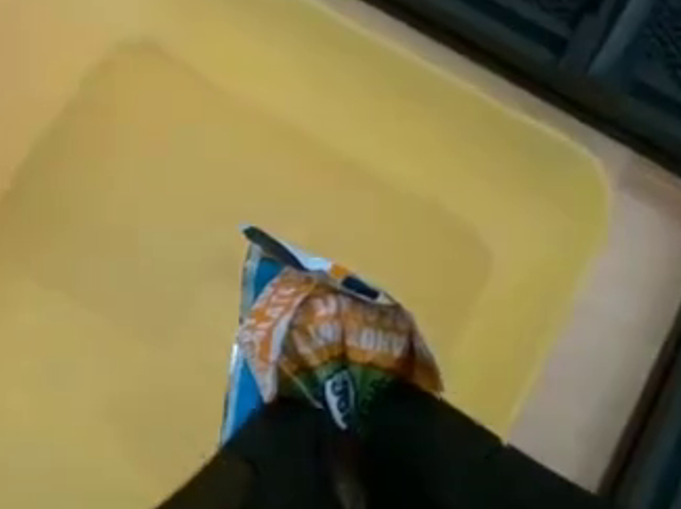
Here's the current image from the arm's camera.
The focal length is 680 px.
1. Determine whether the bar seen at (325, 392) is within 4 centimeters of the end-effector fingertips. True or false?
true
